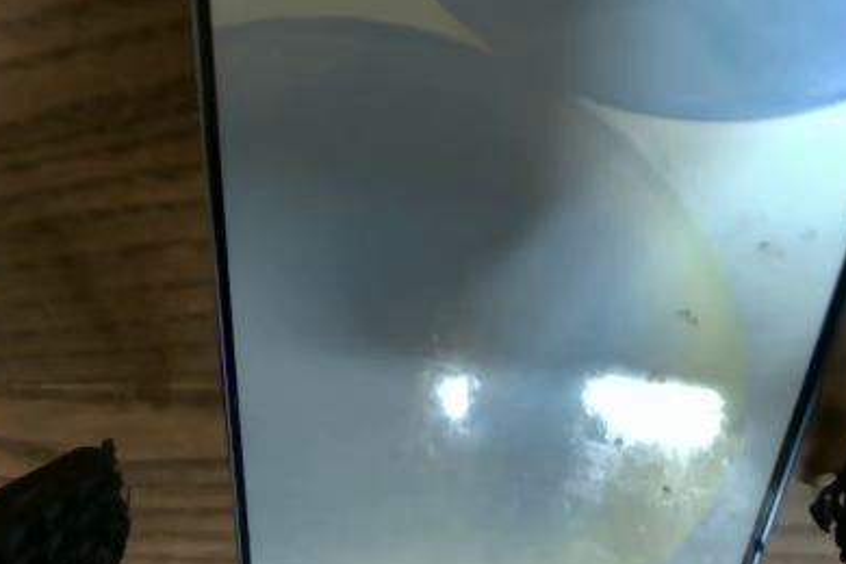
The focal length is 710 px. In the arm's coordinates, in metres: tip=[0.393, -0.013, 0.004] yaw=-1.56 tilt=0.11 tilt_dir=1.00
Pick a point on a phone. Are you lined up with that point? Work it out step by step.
Phone: pixel (560, 68)
Going straight down, the gripper lands at: (456, 468)
Offset right in the picture ≈ 0.011 m
Offset up in the picture ≈ 0.055 m
Picture right, in the arm's axes = (cos(yaw), sin(yaw)) = (cos(-1.56), sin(-1.56)) = (0.011, -1.000)
Picture up, in the arm's axes = (-sin(yaw), cos(yaw)) = (1.000, 0.011)
Move = offset right × picture right + offset up × picture up = 0.011 × (0.011, -1.000) + 0.055 × (1.000, 0.011) = (0.055, -0.010) m
Target = tip + move = (0.393, -0.013) + (0.055, -0.010) = (0.448, -0.023) m
Length of the move = √(0.055² + (-0.010)²) = 0.056 m
Lined up (within 0.02 m)? 0.056 ≥ 0.02, so no
